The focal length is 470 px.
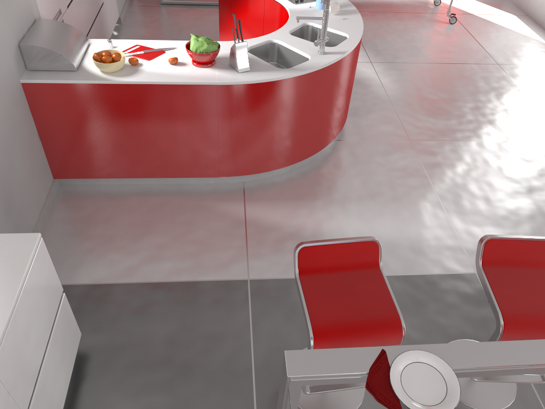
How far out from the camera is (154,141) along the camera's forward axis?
129 inches

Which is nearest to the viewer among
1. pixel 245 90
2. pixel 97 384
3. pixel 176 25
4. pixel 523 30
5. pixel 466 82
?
pixel 97 384

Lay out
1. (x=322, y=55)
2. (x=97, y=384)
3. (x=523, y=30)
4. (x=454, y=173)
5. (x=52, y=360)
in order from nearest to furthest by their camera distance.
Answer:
(x=52, y=360) → (x=97, y=384) → (x=322, y=55) → (x=454, y=173) → (x=523, y=30)

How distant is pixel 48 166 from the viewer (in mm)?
3336

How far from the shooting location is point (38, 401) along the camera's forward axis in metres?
1.95

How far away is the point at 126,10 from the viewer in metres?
5.96

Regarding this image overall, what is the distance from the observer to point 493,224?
3464 millimetres

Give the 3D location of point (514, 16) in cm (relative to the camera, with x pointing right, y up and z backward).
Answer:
(337, 261, -658)

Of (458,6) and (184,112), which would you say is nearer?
(184,112)

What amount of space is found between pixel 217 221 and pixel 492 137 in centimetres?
270

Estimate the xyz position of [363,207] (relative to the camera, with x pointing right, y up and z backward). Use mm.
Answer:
(677, -22, -3523)

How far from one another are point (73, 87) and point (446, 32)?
4.86m

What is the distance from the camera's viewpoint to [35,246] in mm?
1944

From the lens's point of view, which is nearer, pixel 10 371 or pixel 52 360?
pixel 10 371

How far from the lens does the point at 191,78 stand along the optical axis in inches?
119

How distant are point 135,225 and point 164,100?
0.87 meters

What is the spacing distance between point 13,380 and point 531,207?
3.55 metres

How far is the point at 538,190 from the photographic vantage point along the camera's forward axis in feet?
12.4

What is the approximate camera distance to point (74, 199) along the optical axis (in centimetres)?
342

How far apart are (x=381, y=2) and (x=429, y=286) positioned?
16.5 ft

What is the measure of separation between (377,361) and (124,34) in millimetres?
5121

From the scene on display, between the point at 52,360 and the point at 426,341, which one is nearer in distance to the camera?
the point at 52,360

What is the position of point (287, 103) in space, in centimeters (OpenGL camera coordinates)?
(11, 70, -327)
